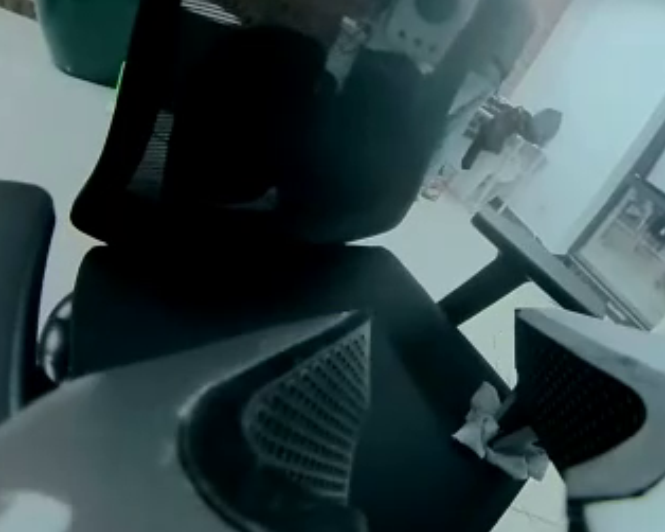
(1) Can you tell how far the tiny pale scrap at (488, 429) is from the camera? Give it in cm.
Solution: 36.3 cm
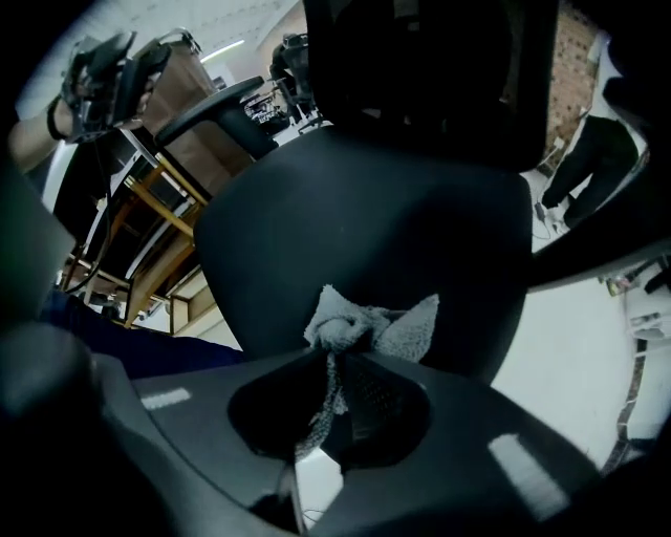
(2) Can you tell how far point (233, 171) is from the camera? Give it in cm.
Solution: 57.2 cm
